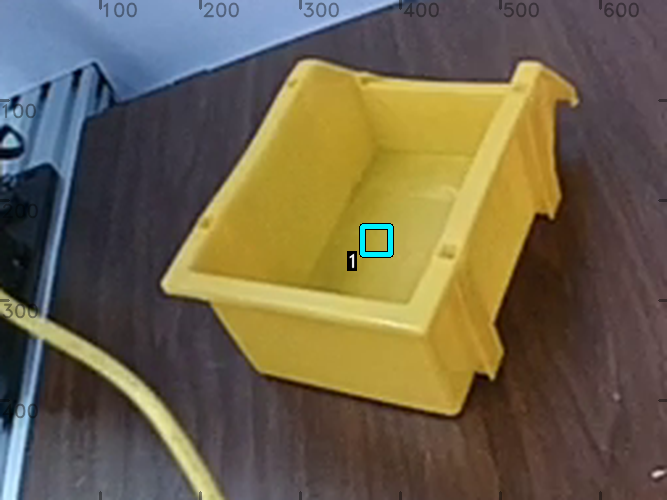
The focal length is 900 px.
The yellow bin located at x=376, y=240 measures 0.13 metres across.
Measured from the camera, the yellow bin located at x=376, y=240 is 0.43 metres away.
